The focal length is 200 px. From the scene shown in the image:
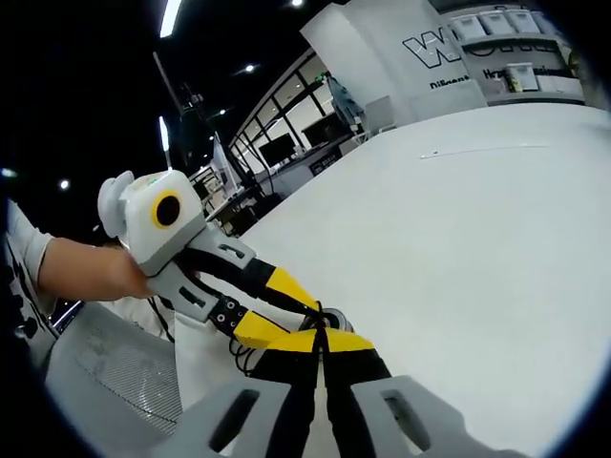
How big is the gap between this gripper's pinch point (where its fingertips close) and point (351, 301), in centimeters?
4.9

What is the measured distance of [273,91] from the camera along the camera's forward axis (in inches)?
129.99

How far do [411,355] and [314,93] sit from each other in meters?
3.937

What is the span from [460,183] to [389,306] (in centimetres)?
19.9

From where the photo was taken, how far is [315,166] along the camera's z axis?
211.3 centimetres

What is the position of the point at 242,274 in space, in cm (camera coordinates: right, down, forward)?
(-5.6, 3.1, 14.6)

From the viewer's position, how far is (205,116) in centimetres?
64.6

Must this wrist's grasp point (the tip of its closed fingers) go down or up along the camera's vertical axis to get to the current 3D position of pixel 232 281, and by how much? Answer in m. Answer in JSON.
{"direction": "up", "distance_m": 0.023}

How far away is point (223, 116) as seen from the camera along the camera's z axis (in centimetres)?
358.1

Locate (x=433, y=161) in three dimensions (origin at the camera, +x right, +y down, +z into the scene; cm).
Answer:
(22.4, -13.6, 31.5)

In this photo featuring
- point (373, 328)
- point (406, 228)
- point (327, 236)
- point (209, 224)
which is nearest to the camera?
point (373, 328)

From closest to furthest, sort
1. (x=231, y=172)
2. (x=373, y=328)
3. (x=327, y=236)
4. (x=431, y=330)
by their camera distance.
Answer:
(x=431, y=330), (x=373, y=328), (x=327, y=236), (x=231, y=172)

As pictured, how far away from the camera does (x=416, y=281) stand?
0.473 ft

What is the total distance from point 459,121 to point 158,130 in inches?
150.64

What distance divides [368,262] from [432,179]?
180mm

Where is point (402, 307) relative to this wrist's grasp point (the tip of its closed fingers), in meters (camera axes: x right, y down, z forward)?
(0.061, -0.007, 0.007)

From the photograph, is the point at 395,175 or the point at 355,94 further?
the point at 355,94

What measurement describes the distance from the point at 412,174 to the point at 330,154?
6.609ft

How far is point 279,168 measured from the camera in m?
2.597

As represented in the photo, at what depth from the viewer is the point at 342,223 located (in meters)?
0.302

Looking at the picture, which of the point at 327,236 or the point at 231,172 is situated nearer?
the point at 327,236

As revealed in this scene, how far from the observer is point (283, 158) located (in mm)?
2518

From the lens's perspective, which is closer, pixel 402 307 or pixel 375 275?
pixel 402 307

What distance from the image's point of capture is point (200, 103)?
2.023ft

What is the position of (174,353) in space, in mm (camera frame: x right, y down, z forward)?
(-242, 207, 239)

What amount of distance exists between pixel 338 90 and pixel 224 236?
98.01 inches

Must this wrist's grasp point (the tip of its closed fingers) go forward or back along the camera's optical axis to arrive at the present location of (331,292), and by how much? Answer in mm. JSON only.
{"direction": "forward", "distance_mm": 64}
